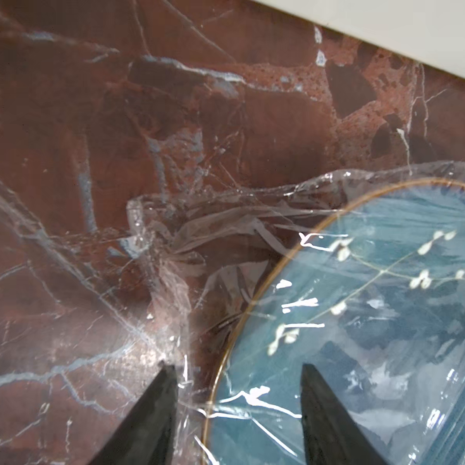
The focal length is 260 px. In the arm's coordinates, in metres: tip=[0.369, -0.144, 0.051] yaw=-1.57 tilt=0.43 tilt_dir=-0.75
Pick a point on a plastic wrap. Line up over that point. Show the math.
Plastic wrap: pixel (375, 276)
Where the gripper would land: (214, 324)
Offset right in the picture ≈ 0.084 m
Offset up in the picture ≈ 0.020 m
Picture right, in the arm's axes = (cos(yaw), sin(yaw)) = (cos(-1.57), sin(-1.57)) = (0.001, -1.000)
Picture up, in the arm's axes = (-sin(yaw), cos(yaw)) = (1.000, 0.001)
Move = offset right * picture right + offset up * picture up = 0.084 * (0.001, -1.000) + 0.020 * (1.000, 0.001) = (0.020, -0.084) m
Target = tip + move = (0.369, -0.144) + (0.020, -0.084) = (0.389, -0.228) m
Length of the move = sqrt(0.020^2 + (-0.084)^2) = 0.086 m
Lined up already (within 0.02 m)? 0.086 >= 0.02, so no
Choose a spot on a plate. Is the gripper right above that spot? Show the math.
Plate: pixel (400, 296)
Where the gripper would land: (214, 324)
Offset right in the picture ≈ 0.103 m
Offset up in the picture ≈ 0.008 m
Picture right, in the arm's axes = (cos(yaw), sin(yaw)) = (cos(-1.57), sin(-1.57)) = (0.001, -1.000)
Picture up, in the arm's axes = (-sin(yaw), cos(yaw)) = (1.000, 0.001)
Move = offset right * picture right + offset up * picture up = 0.103 * (0.001, -1.000) + 0.008 * (1.000, 0.001) = (0.008, -0.103) m
Target = tip + move = (0.369, -0.144) + (0.008, -0.103) = (0.377, -0.247) m
Length of the move = sqrt(0.008^2 + (-0.103)^2) = 0.103 m
Lined up (within 0.02 m)? 0.103 >= 0.02, so no
